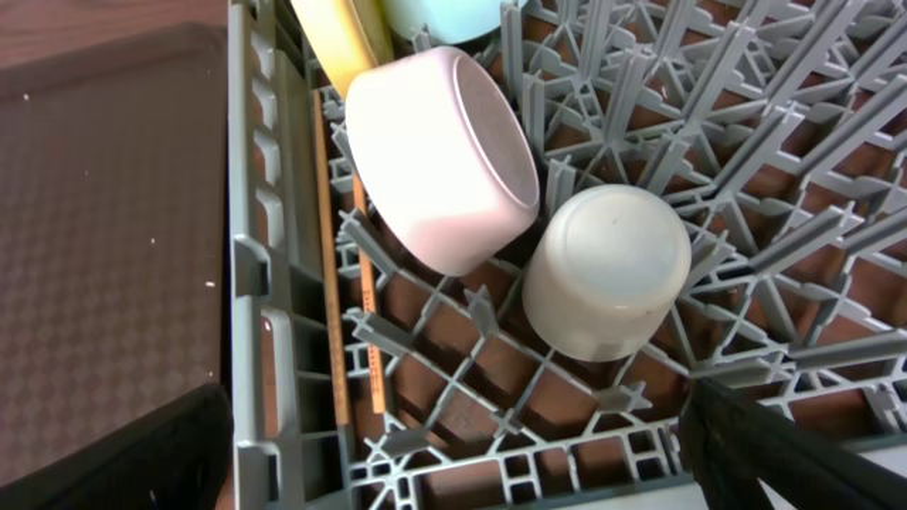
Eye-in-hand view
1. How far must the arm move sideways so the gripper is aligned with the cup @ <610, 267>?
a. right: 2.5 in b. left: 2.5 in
a. right: 2.5 in
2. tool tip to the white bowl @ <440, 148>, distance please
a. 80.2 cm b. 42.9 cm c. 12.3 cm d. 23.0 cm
c. 12.3 cm
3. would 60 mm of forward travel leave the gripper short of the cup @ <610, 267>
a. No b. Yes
b. Yes
